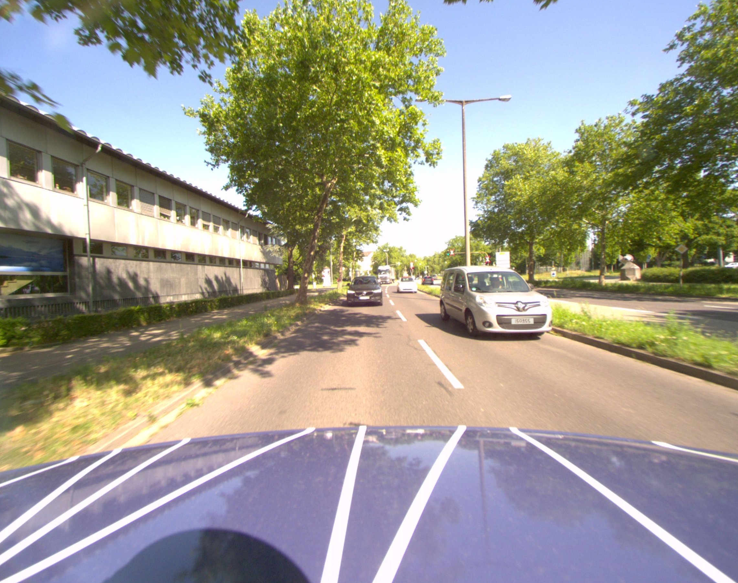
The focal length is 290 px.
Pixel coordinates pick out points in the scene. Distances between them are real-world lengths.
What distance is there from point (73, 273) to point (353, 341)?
14.9 meters

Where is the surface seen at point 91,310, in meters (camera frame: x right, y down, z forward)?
(-13.14, 0.90, 13.74)

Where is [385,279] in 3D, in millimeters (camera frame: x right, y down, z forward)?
(3646, -2579, 62166)

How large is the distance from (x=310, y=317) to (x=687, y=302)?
17.7 meters

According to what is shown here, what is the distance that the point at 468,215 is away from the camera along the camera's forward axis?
52.6 ft

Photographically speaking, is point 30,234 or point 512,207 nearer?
point 30,234

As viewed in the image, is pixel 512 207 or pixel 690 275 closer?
pixel 690 275

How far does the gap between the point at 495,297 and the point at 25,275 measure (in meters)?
18.1

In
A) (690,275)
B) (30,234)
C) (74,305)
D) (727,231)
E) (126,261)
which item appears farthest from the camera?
(727,231)

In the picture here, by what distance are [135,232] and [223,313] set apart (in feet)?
23.5

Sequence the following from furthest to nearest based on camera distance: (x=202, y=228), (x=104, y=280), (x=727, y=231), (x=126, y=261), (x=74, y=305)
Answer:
(x=727, y=231), (x=202, y=228), (x=126, y=261), (x=104, y=280), (x=74, y=305)

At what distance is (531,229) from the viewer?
3278cm

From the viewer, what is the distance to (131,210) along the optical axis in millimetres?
16314

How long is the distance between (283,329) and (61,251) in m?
12.7

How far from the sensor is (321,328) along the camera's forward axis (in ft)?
31.8

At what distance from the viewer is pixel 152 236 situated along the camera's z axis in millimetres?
17663

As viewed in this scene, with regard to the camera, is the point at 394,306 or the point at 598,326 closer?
the point at 598,326

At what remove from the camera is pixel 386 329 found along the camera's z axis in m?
9.30

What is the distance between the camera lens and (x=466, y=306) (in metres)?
7.86

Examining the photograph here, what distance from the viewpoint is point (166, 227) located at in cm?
1885

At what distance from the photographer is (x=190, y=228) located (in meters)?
21.3

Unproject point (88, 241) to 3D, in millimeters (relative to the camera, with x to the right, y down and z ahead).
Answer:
(-13413, -2416, 13777)

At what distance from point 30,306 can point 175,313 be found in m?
5.40
